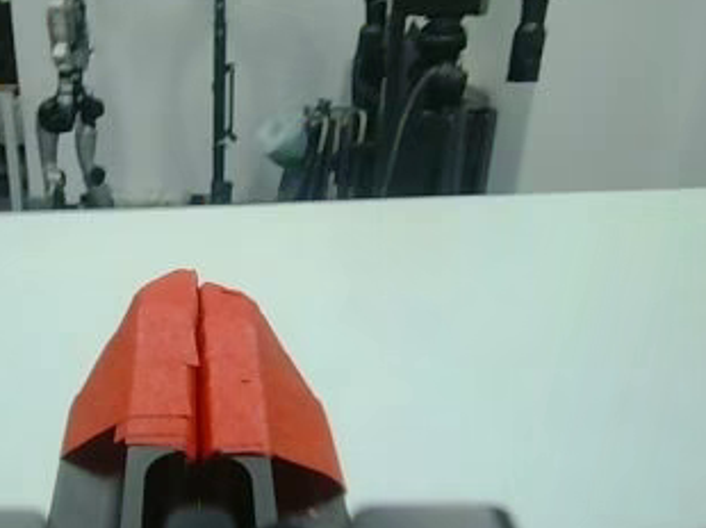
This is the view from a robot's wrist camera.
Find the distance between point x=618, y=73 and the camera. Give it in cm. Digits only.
254.5
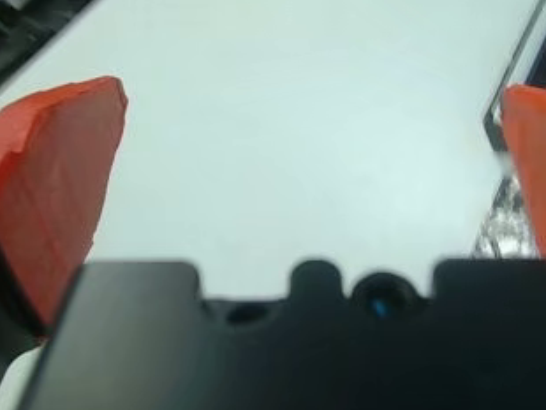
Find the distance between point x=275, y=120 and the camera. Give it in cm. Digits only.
32.9
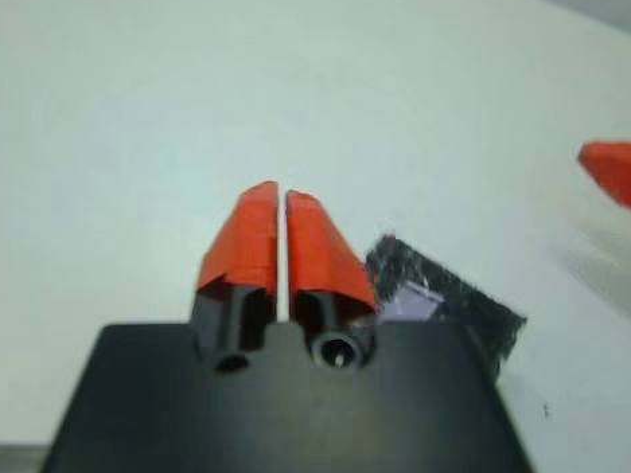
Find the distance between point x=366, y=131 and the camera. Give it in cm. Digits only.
30.9
